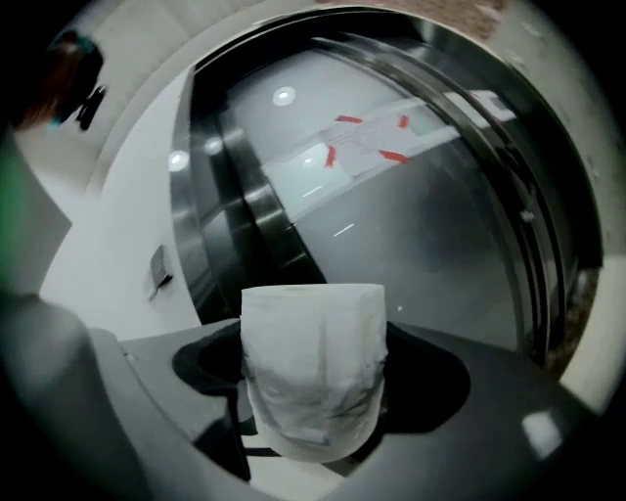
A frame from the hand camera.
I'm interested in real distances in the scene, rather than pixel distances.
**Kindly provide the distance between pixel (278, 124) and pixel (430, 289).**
30.5 inches.

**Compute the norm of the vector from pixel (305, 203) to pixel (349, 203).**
5.0 inches.

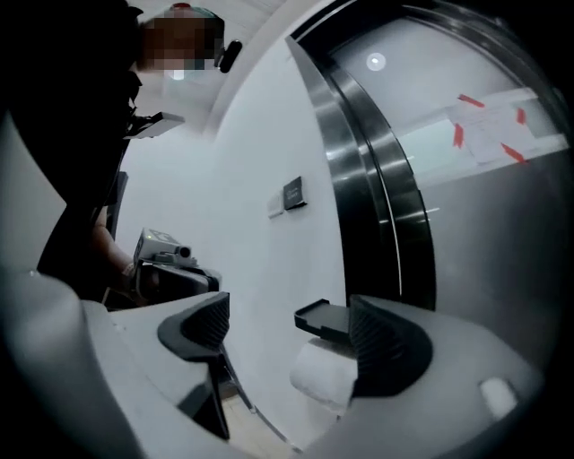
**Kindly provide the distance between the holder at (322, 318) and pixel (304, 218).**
10.6 inches.

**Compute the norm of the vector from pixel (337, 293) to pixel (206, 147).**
109.5 inches.

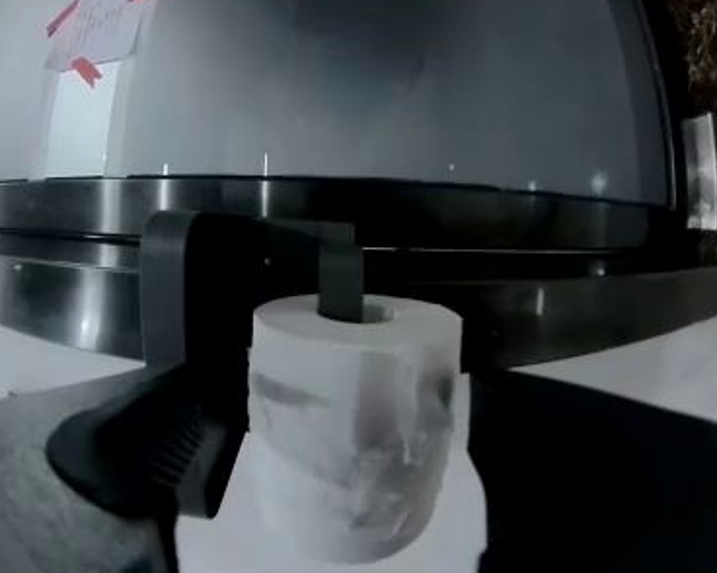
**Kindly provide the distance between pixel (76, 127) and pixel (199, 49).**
10.4 inches.

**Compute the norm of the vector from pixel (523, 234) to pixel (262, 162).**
16.9 inches.

